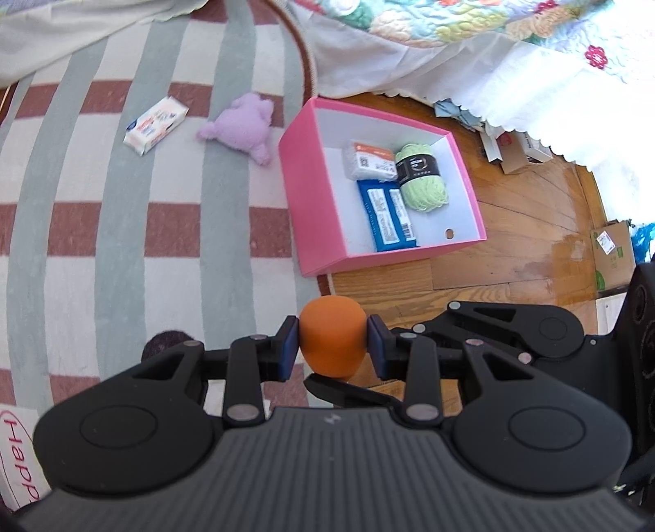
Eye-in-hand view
[request] the striped rug @ 102,225 further than 100 mm from cam
(Y/N)
[reply] Y
[request] What's the distance from my viewpoint to the white packet @ 369,160? In millimetres, please.
[reply] 464 mm
[request] Which sits closer to the camera, the blue packet @ 387,217 or the orange ball @ 333,342, in this frame?
[reply] the orange ball
[request] Which sits closer to the camera, the white soap box @ 156,125 or the green yarn ball @ 422,180, in this frame?
[reply] the white soap box
[request] Which one's further back, the pink box @ 311,197 or the spot at pixel 129,379?
[reply] the pink box @ 311,197
[request] depth of the purple plush toy @ 242,127
In millimetres, please.
[reply] 369 mm
[request] What is the depth value of the spot at pixel 458,46? In millimetres, please.
[reply] 440 mm
